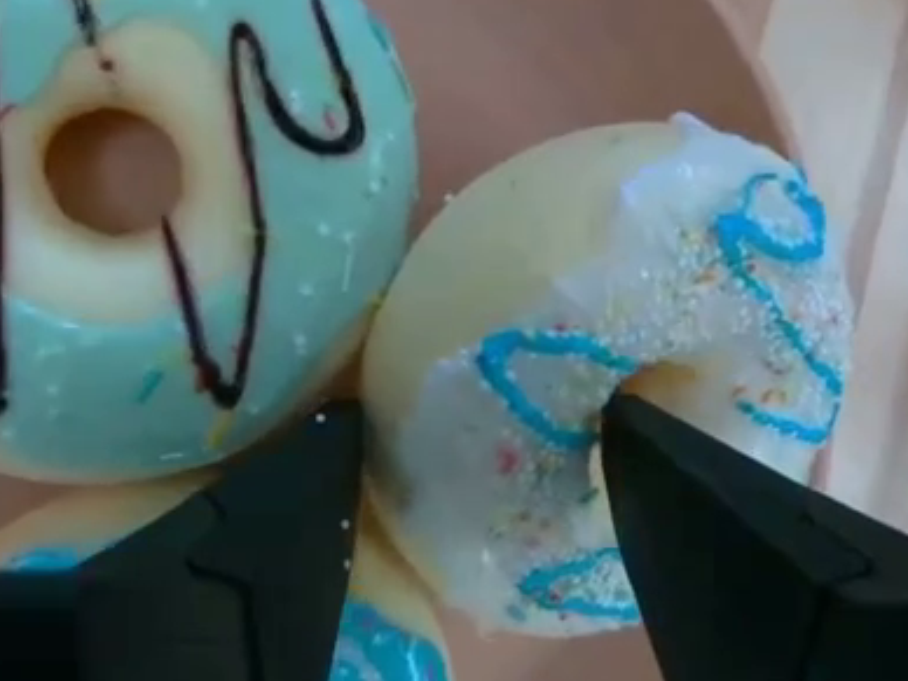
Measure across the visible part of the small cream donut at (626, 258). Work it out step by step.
Physical span ≈ 7.0 cm
Edge pixels: (394, 538), (807, 189)
Apparent span = √((807 − 394)² + (538 − 189)²) = 541 px
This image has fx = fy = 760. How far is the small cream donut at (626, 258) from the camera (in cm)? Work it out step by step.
Depth = focal length × physical span / apparent span = 760 × 7.0 / 541 = 9.8 cm
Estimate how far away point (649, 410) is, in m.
0.10
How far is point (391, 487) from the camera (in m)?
0.10
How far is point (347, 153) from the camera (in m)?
0.09
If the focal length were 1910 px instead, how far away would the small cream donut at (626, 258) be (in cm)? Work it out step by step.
Depth = focal length × physical span / apparent span = 1910 × 7.0 / 541 = 24.7 cm
